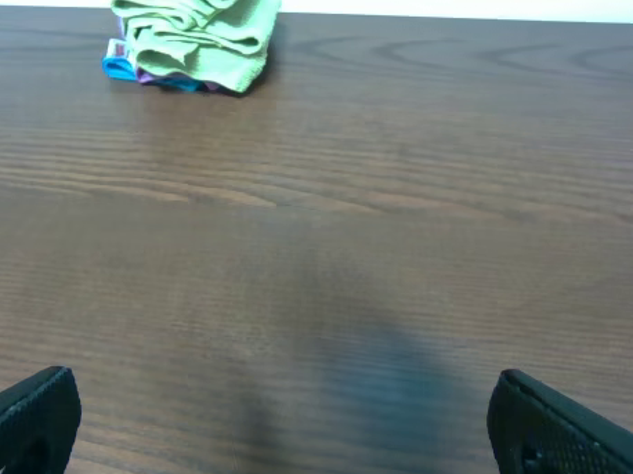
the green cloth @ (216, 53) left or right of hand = left
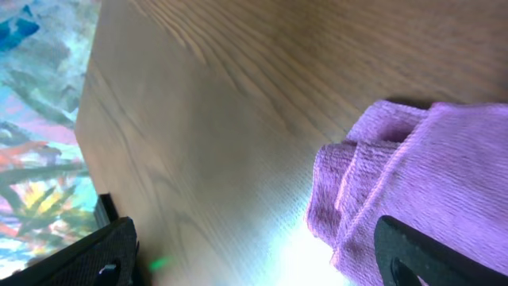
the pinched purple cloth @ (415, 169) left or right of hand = right
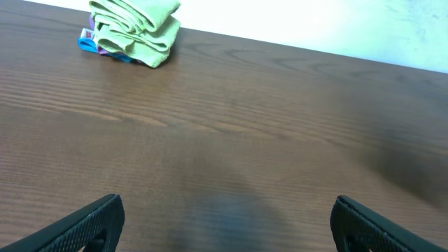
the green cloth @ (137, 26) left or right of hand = left
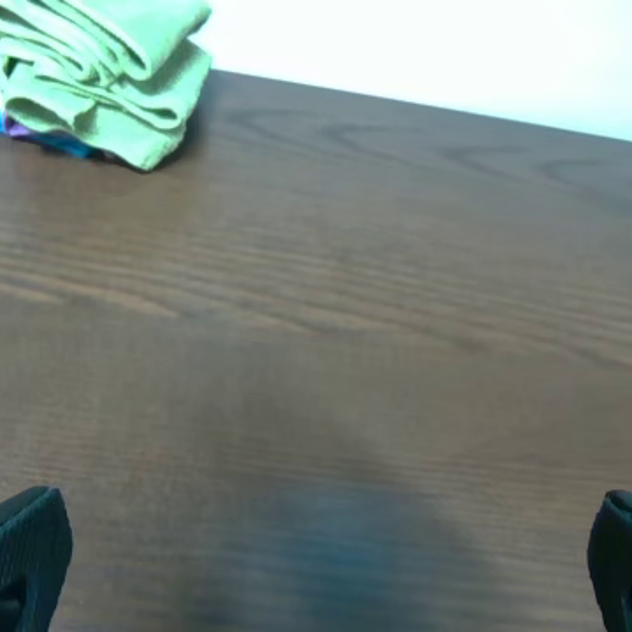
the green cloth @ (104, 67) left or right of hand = left
